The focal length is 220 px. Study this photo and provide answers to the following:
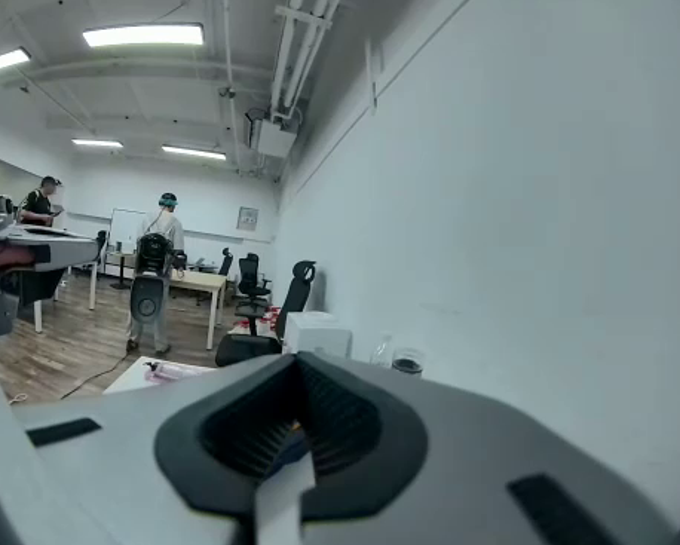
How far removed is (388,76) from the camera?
0.962 m

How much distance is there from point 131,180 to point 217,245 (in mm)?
2519

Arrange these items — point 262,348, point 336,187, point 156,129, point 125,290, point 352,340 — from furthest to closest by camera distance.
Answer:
1. point 125,290
2. point 156,129
3. point 336,187
4. point 262,348
5. point 352,340

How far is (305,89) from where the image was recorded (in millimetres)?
2349

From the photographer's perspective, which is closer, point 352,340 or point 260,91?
point 352,340

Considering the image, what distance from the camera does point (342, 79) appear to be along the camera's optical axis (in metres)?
1.635

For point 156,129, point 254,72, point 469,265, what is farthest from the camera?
point 156,129

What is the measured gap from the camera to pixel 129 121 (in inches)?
98.31

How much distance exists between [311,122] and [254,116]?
30.81 inches

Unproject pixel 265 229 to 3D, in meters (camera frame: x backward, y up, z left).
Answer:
(-4.510, 0.908, 1.584)

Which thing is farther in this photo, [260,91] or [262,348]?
[260,91]

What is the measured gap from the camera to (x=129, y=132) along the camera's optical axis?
8.465 feet

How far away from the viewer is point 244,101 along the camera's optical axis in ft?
8.087

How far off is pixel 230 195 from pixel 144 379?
4.522 meters

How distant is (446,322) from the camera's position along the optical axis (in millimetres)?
666

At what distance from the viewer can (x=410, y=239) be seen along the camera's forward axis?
847mm

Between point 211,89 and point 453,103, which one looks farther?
point 211,89

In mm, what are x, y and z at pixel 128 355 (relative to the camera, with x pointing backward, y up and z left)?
(-1493, -865, 1911)

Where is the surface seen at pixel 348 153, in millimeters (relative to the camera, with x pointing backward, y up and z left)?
(-1452, 827, -80)

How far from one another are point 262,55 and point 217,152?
74.58 inches

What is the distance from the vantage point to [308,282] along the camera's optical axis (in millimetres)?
1524

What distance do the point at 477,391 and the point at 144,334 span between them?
2.987 m

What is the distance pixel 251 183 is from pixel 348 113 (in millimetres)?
3483
